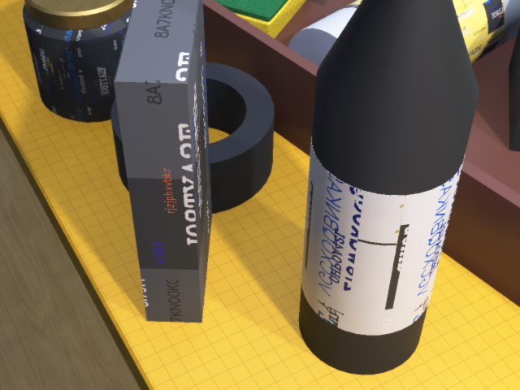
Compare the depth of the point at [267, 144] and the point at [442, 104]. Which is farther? The point at [267, 144]
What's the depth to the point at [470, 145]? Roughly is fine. 64cm
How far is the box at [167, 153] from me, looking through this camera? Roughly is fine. 43cm
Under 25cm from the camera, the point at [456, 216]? No
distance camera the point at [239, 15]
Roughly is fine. 73cm
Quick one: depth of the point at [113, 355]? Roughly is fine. 143cm
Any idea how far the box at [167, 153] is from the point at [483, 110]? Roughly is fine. 33cm
